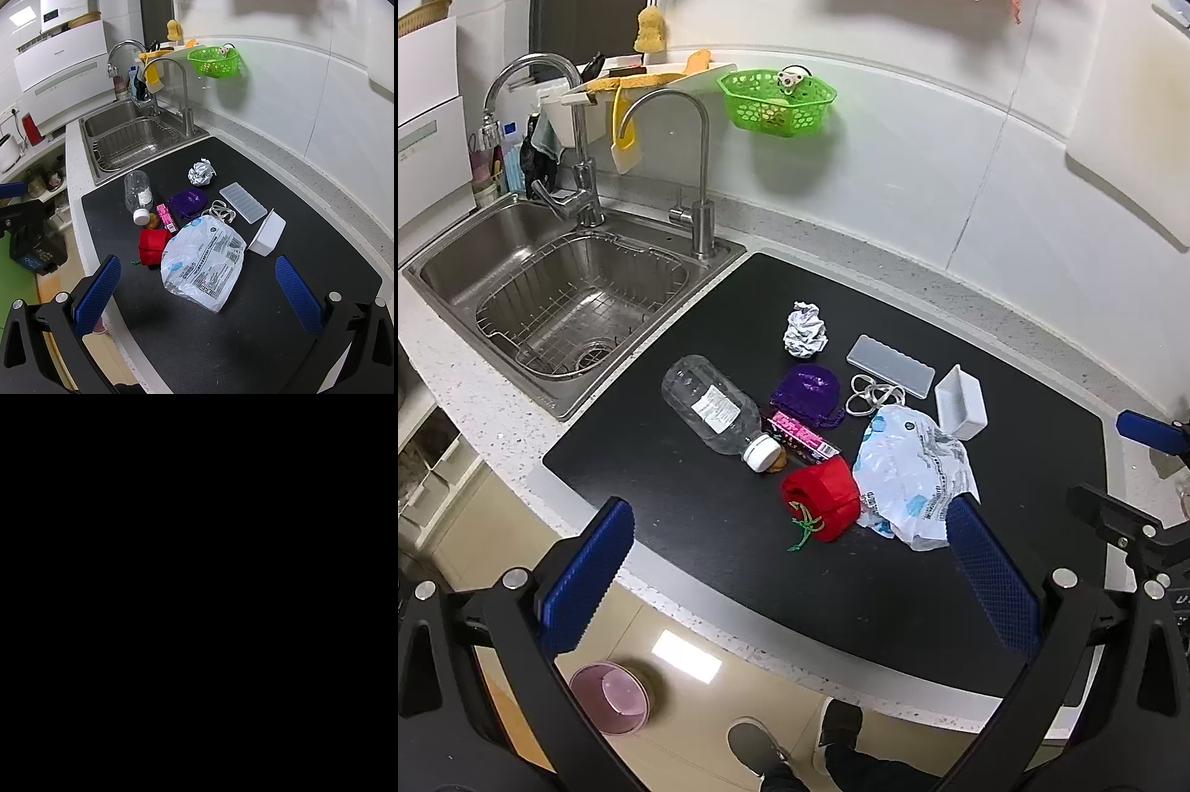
Is it the red pouch at pixel [822, 496] or the green basket at pixel [777, 101] that's farther from the camera?
Answer: the green basket
Is it pixel [945, 341] or the pink wrapper at pixel [803, 434] that's farther from the camera?
Answer: pixel [945, 341]
Is it the crumpled foil ball at pixel [804, 329] or the white plastic bag at pixel [913, 476] that's farther from the camera?
Answer: the crumpled foil ball
Is it the steel sink at pixel [563, 299] or the purple pouch at pixel [807, 391] that's farther from the camera?
Answer: the steel sink
Is it the black mat at pixel [726, 567] or the translucent tray at pixel [890, 367] that's farther from the camera?
Answer: the translucent tray
Is it pixel [533, 331] or the white box at pixel [962, 402] that's farther from the camera?
Answer: pixel [533, 331]
From the viewpoint of this shot, is pixel [533, 459] under 200 mm away?
Answer: no
